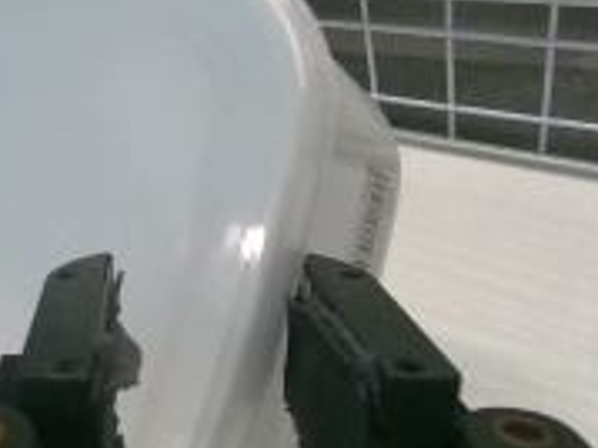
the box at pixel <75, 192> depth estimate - 0.147 metres
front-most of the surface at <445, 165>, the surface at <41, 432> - the surface at <41, 432>
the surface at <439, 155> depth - 0.237 metres
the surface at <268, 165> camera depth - 0.128 metres
